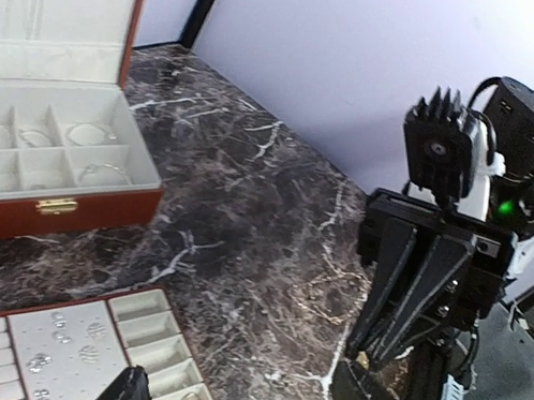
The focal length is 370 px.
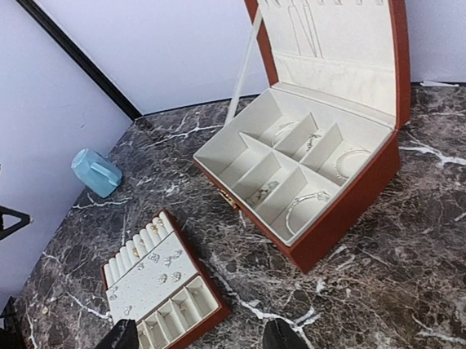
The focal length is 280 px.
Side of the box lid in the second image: right.
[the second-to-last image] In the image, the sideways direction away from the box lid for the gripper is right.
